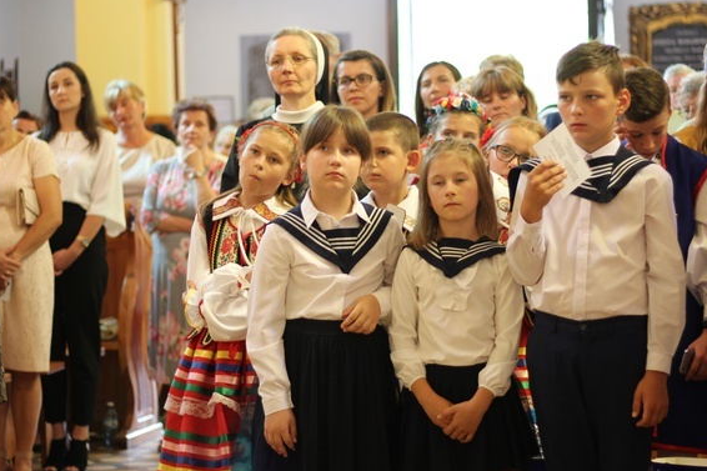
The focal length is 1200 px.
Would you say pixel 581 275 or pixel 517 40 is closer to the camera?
pixel 581 275

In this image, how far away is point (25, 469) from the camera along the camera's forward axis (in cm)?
470

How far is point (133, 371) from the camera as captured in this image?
19.0ft

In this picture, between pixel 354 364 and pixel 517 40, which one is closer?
pixel 354 364

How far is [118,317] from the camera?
19.4ft

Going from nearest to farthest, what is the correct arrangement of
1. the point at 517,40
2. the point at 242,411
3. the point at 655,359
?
the point at 655,359, the point at 242,411, the point at 517,40

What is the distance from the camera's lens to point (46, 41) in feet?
46.4

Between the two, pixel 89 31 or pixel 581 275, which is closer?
pixel 581 275

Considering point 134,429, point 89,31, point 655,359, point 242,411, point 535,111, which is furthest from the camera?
point 89,31

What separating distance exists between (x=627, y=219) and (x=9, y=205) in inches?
113

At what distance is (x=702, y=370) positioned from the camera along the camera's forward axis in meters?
2.93

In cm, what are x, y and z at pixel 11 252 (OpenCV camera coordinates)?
(-133, 7, 463)

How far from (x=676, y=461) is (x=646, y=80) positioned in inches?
39.3

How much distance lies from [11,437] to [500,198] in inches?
108

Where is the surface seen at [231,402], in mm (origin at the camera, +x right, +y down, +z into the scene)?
(-329, 452, 3236)

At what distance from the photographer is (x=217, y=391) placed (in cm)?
325

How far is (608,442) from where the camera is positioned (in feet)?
8.59

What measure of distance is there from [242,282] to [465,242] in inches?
26.5

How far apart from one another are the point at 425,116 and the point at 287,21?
369 inches

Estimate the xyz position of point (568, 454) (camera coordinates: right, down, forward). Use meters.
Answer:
(0.47, 0.48, 2.64)

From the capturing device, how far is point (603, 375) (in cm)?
260

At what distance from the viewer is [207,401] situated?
129 inches

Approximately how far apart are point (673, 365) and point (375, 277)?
2.54 ft
